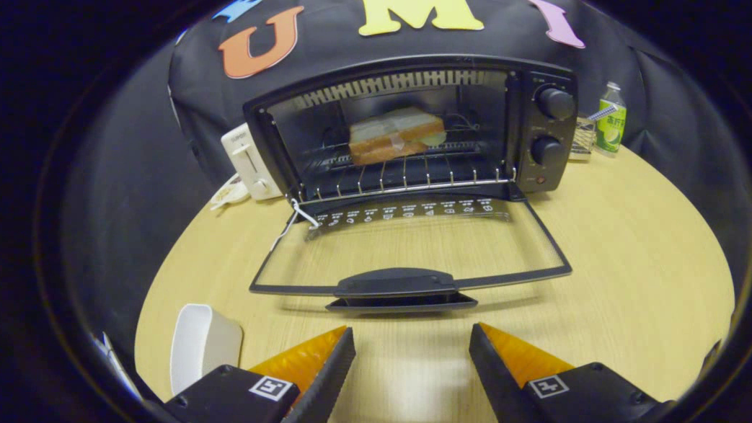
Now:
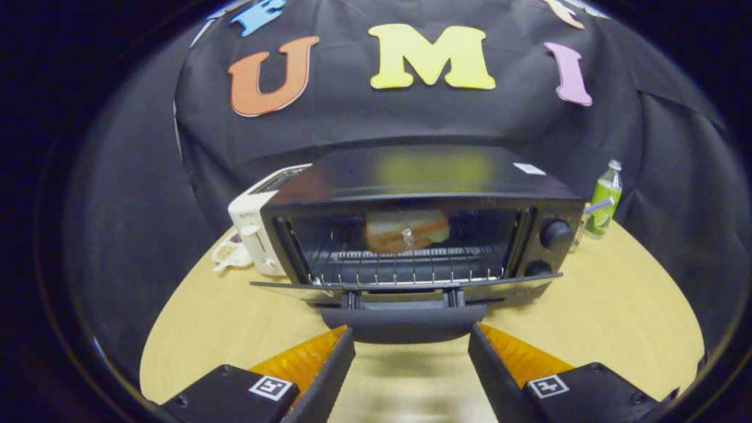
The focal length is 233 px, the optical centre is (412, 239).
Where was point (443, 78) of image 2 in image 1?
[430, 22]
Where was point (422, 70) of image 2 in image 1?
[408, 17]
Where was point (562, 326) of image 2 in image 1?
[587, 225]
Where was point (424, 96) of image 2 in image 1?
[413, 38]
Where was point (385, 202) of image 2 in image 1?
[362, 68]
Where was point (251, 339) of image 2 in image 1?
[237, 261]
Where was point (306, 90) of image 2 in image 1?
[296, 47]
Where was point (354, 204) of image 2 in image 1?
[332, 79]
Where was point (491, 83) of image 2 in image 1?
[479, 25]
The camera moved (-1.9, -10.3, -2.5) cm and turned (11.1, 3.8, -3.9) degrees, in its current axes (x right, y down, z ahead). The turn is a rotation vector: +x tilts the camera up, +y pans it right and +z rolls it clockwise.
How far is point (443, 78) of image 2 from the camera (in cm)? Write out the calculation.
In image 1: (430, 22)
Lens distortion: too large to triangulate
Estimated depth ≈ 51.2 cm
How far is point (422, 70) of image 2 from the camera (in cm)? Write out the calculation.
In image 1: (408, 17)
Lens distortion: too large to triangulate
Estimated depth ≈ 49.4 cm
